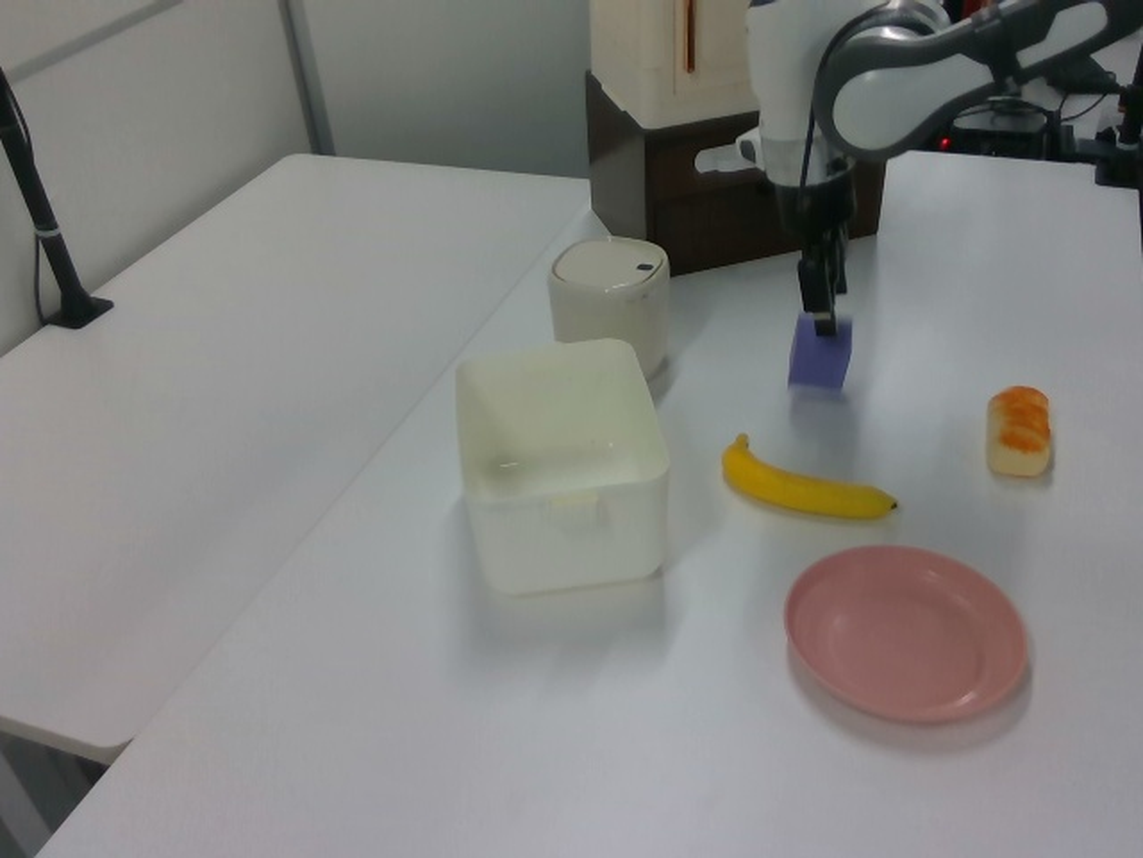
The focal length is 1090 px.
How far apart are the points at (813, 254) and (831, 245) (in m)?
0.03
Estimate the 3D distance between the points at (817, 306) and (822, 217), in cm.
9.0
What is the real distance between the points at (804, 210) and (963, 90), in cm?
22.4
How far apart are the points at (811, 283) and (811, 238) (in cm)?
4.4
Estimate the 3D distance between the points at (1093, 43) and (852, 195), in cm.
28.1
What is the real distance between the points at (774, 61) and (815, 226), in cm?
17.1
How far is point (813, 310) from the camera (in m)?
1.10
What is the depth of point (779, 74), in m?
0.98
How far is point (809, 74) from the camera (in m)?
0.97
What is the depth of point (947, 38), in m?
0.85
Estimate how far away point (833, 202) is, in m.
1.05
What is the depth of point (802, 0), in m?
0.94
